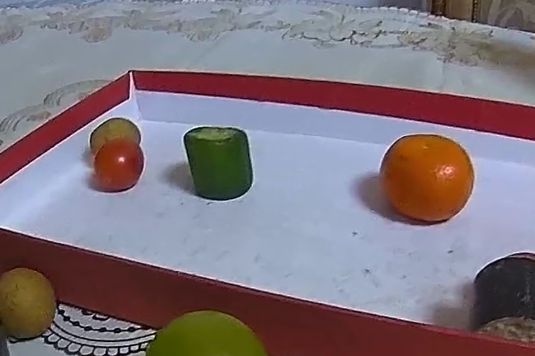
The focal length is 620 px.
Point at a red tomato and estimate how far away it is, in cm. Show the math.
Location: (119, 161)
Edges: (118, 138), (118, 191)
Apparent size = 191 - 138 = 53 px
True size ≈ 2.7 cm
Distance from the camera = focal length × true size / apparent size = 620 × 2.7 / 53 = 31.6 cm
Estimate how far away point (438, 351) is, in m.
0.173
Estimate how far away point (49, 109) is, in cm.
44.3
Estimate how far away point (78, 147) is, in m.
0.351
